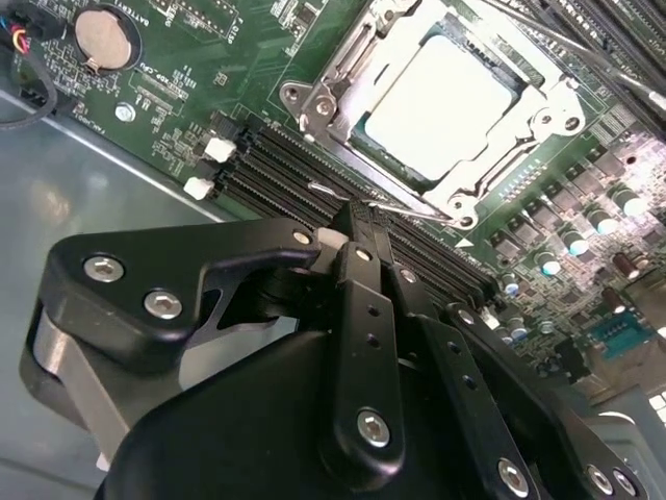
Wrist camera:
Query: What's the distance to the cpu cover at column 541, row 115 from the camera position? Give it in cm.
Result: Roughly 15.2 centimeters.
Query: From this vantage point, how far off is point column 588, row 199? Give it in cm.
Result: Roughly 17.7 centimeters.
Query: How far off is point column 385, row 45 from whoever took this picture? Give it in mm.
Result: About 142 millimeters.
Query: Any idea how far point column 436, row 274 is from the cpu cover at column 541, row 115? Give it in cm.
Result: Around 8.5 centimeters.
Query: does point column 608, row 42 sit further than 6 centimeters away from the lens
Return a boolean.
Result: true
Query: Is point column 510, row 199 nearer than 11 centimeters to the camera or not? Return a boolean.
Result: false
